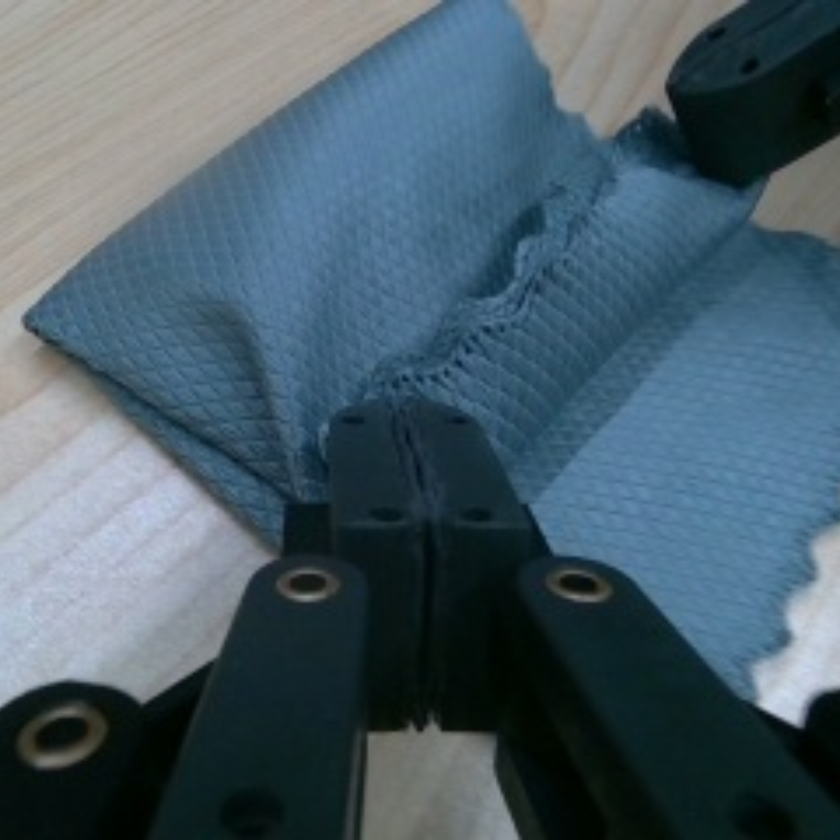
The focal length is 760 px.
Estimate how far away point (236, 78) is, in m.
0.178
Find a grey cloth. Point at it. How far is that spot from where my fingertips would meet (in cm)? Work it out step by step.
Where the fingertips would meet: at (387, 471), depth ≈ 11.4 cm
Grey cloth: at (421, 246), depth ≈ 12.2 cm
Forward = object depth - fingertip depth = 12.2 - 11.4 = 0.8 cm
Right of the fingertips ≈ 0.6 cm
Down from the fingertips ≈ -3.5 cm
Distance = √(forward² + right² + down²) = √(0.8² + 0.6² + (-3.5)²) = 3.6 cm
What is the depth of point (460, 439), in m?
0.092
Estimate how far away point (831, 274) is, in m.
0.147
